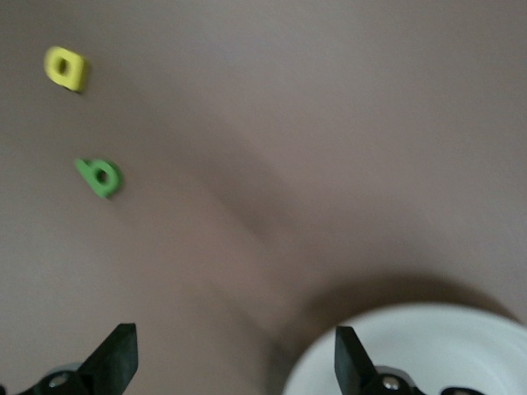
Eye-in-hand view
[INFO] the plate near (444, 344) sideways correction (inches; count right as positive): 5.2
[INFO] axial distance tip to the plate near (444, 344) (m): 0.054
